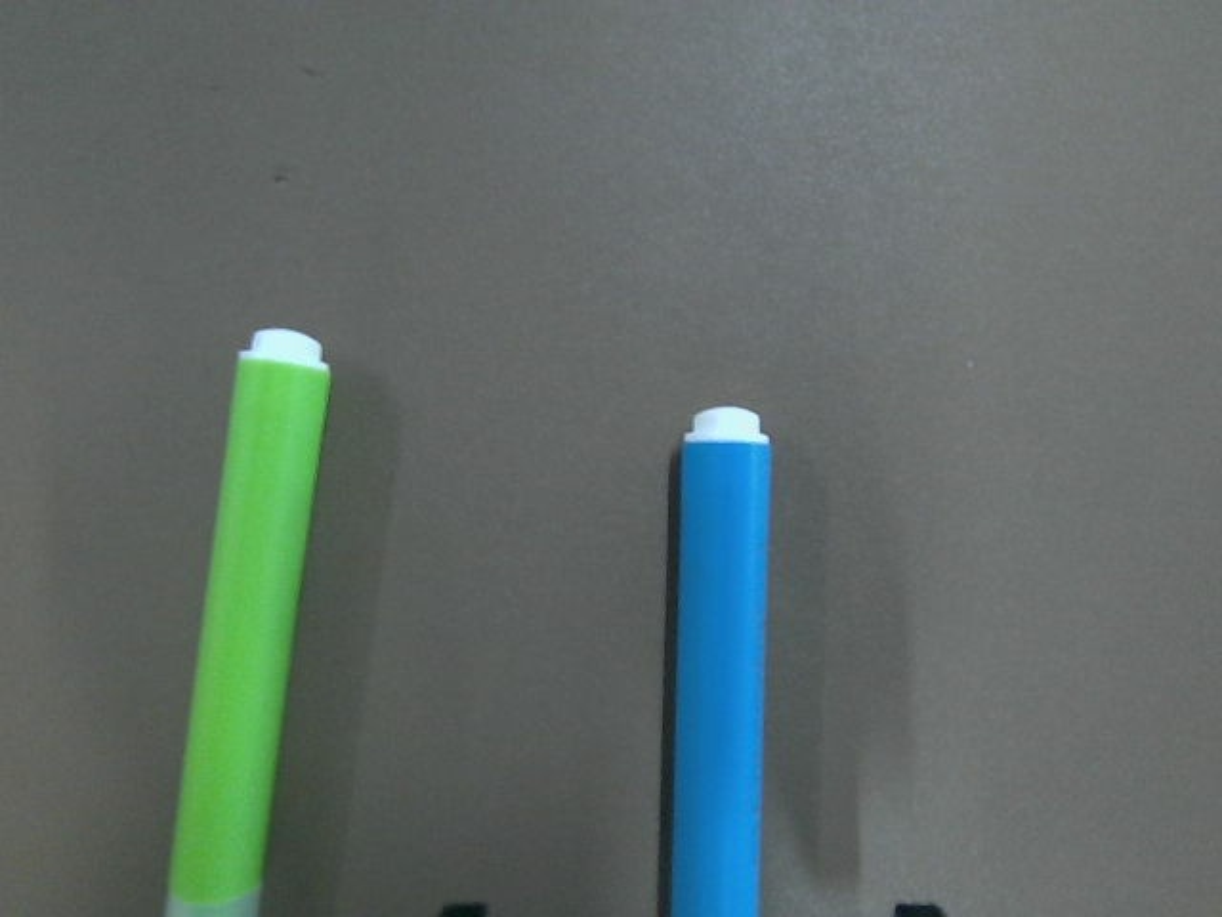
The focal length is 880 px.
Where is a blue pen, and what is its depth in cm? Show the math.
Pixel: (720, 669)
Edges: (673, 661), (764, 663)
Apparent size = sqrt((764 - 673)^2 + (663 - 661)^2) = 91 px
Actual size: about 1.6 cm
Distance from the camera = focal length * actual size / apparent size = 880 * 1.6 / 91 = 15.5 cm
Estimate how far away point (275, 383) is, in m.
0.145
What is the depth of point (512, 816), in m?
0.160
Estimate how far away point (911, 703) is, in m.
0.164
